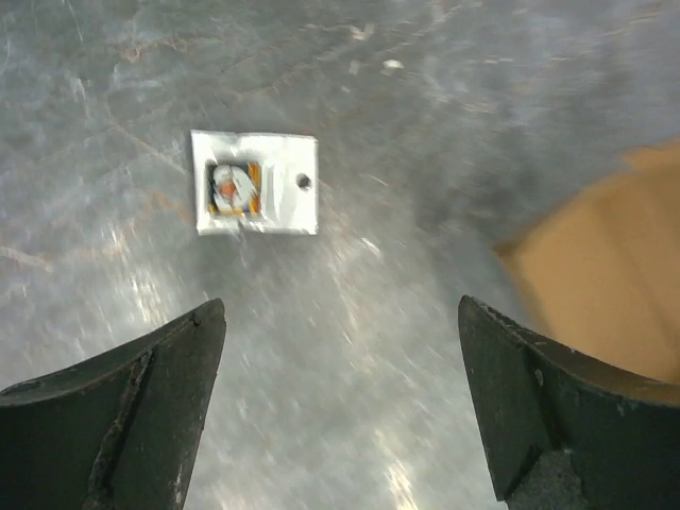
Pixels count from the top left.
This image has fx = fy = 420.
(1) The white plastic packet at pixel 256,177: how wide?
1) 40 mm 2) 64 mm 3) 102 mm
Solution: 2
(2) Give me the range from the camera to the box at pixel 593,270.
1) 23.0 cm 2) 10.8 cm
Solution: 1
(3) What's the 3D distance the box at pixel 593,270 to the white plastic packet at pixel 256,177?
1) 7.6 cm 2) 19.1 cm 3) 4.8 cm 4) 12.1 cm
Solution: 2
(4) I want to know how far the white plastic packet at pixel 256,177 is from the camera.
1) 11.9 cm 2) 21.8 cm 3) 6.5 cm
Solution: 2
